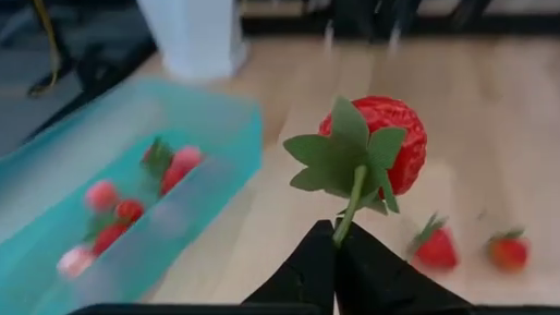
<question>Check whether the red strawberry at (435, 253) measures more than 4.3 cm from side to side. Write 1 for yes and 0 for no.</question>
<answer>0</answer>
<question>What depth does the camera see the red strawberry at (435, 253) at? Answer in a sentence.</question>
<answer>The red strawberry at (435, 253) appears at a camera distance of 26.6 cm.</answer>
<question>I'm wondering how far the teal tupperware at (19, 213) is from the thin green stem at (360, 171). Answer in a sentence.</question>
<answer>The actual distance between the thin green stem at (360, 171) and the teal tupperware at (19, 213) is close to 39.6 cm.</answer>
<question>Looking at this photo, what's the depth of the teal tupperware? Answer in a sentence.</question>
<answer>The teal tupperware lies at roughly 35.4 cm from the camera.</answer>
